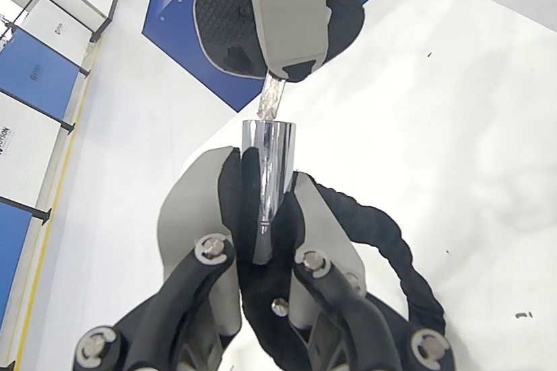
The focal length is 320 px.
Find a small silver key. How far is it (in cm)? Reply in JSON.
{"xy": [272, 92], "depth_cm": 11.5}
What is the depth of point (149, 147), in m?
2.33
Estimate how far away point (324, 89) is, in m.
0.53
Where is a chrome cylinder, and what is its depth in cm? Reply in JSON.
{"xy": [272, 139], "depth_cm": 11.1}
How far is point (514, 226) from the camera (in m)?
0.28
